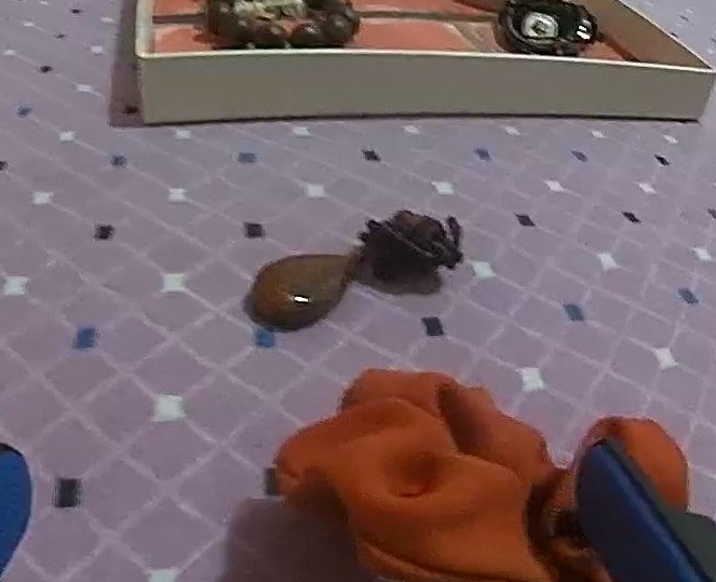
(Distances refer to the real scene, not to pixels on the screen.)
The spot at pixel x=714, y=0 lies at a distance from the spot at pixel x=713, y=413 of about 634 mm.
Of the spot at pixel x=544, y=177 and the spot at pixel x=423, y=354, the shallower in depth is the spot at pixel x=423, y=354.
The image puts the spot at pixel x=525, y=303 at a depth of 225 mm.
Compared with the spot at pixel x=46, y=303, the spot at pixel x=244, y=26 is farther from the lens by 152 mm.
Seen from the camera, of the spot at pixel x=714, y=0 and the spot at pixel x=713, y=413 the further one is the spot at pixel x=714, y=0.
